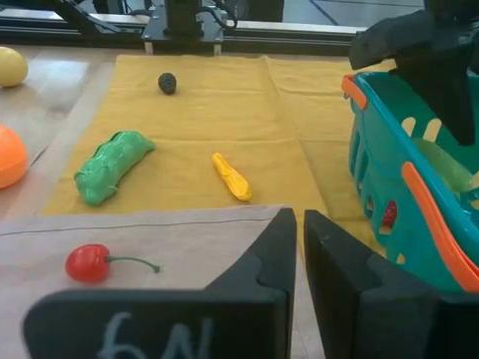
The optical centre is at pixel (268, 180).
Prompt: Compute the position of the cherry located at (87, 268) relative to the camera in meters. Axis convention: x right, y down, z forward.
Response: (-0.111, 0.057, 0.199)

